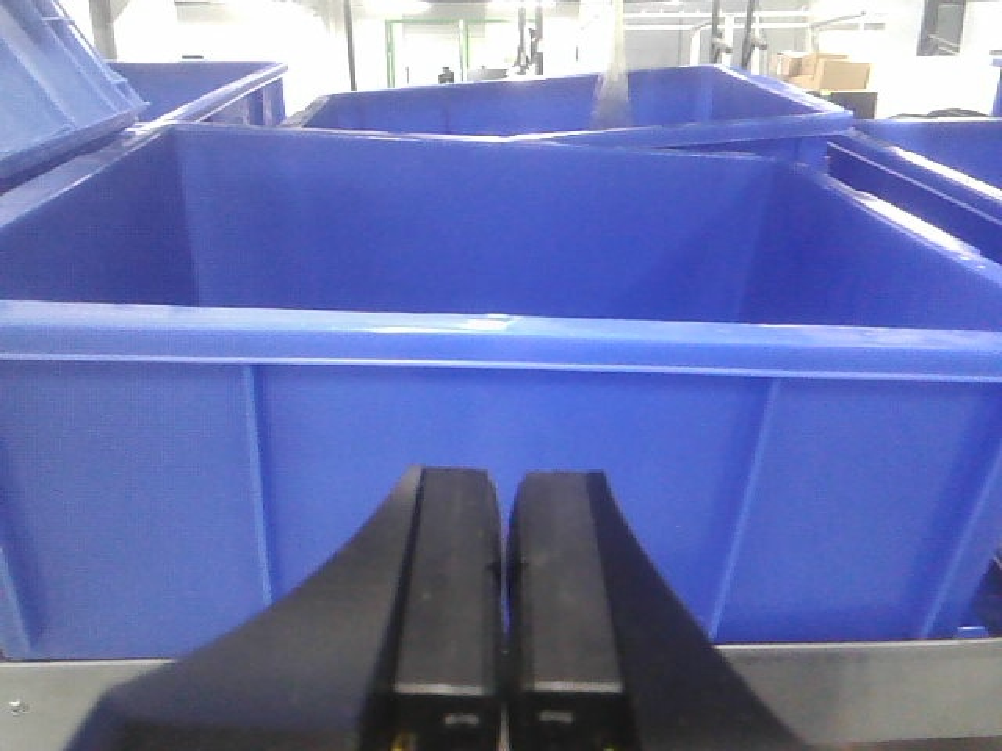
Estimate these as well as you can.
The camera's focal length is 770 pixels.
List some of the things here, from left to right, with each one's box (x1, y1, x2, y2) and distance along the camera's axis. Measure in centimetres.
1. blue plastic bin: [0, 125, 1002, 659]; 27.4 cm
2. blue plastic bin: [0, 0, 144, 191]; 48.9 cm
3. blue plastic bin: [290, 66, 852, 164]; 93.1 cm
4. blue plastic bin: [828, 133, 1002, 263]; 47.6 cm
5. blue plastic bin: [856, 117, 1002, 188]; 75.2 cm

